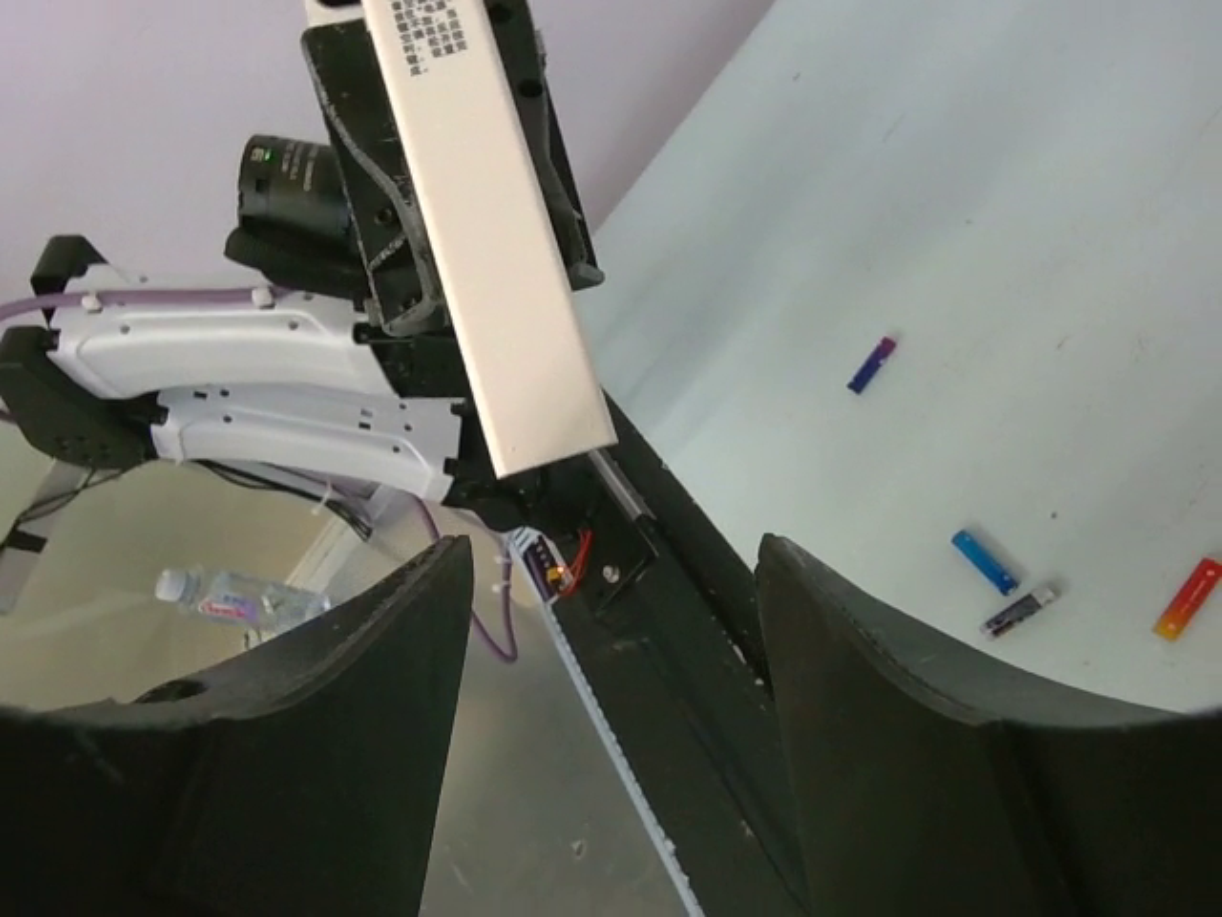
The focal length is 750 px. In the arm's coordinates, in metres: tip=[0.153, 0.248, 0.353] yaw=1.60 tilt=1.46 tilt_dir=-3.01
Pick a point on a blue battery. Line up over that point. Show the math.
Blue battery: at (978, 554)
Where the gripper would land: (1051, 756)
Offset right in the picture ≈ -0.007 m
Offset up in the picture ≈ 0.107 m
Picture right, in the arm's axes = (cos(yaw), sin(yaw)) = (cos(1.60), sin(1.60)) = (-0.029, 1.000)
Picture up, in the arm's axes = (-sin(yaw), cos(yaw)) = (-1.000, -0.029)
Move = offset right · picture right + offset up · picture up = -0.007 · (-0.029, 1.000) + 0.107 · (-1.000, -0.029) = (-0.107, -0.010) m
Goal = tip + move = (0.153, 0.248) + (-0.107, -0.010) = (0.046, 0.238) m
Distance to move = √((-0.107)² + (-0.010)²) = 0.107 m
Lined up already (within 0.02 m)? 0.107 ≥ 0.02, so no
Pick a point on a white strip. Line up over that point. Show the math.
White strip: at (541, 402)
Where the gripper would land: (1051, 756)
Offset right in the picture ≈ -0.013 m
Offset up in the picture ≈ 0.035 m
Picture right, in the arm's axes = (cos(yaw), sin(yaw)) = (cos(1.60), sin(1.60)) = (-0.029, 1.000)
Picture up, in the arm's axes = (-sin(yaw), cos(yaw)) = (-1.000, -0.029)
Move = offset right · picture right + offset up · picture up = -0.013 · (-0.029, 1.000) + 0.035 · (-1.000, -0.029) = (-0.035, -0.014) m
Goal = tip + move = (0.153, 0.248) + (-0.035, -0.014) = (0.118, 0.234) m
Distance to move = √((-0.035)² + (-0.014)²) = 0.038 m
Lined up already (within 0.02 m)? 0.038 ≥ 0.02, so no
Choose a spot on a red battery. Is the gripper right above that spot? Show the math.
Red battery: at (1190, 597)
Where the gripper would land: (1051, 756)
Offset right in the picture ≈ 0.080 m
Offset up in the picture ≈ 0.062 m
Picture right, in the arm's axes = (cos(yaw), sin(yaw)) = (cos(1.60), sin(1.60)) = (-0.029, 1.000)
Picture up, in the arm's axes = (-sin(yaw), cos(yaw)) = (-1.000, -0.029)
Move = offset right · picture right + offset up · picture up = 0.080 · (-0.029, 1.000) + 0.062 · (-1.000, -0.029) = (-0.064, 0.078) m
Goal = tip + move = (0.153, 0.248) + (-0.064, 0.078) = (0.089, 0.326) m
Distance to move = √((-0.064)² + 0.078²) = 0.101 m
Lined up (within 0.02 m)? 0.101 ≥ 0.02, so no
